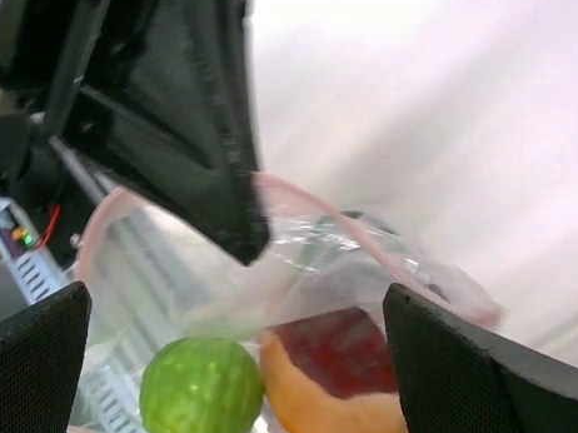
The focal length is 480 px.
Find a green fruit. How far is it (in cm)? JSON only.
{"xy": [200, 401], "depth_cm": 26.8}
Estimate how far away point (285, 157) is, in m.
0.493
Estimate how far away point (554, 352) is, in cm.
37.6
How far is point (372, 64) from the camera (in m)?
0.496
